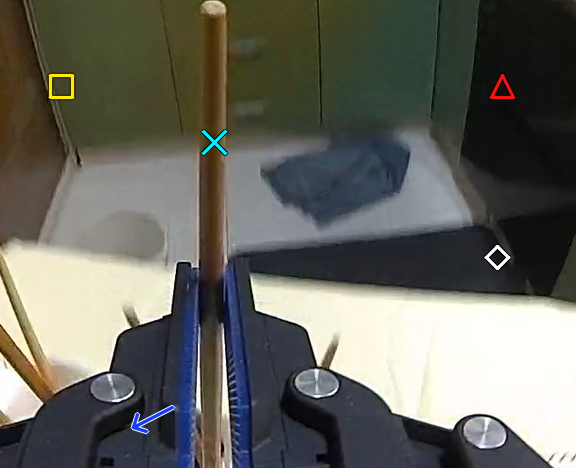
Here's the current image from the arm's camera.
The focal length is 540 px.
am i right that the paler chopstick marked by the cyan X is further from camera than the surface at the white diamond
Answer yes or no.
no
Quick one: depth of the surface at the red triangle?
1.28 m
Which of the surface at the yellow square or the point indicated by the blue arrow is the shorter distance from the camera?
the point indicated by the blue arrow
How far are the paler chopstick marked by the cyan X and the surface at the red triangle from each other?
1.35 m
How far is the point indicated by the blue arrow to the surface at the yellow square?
1.80 m
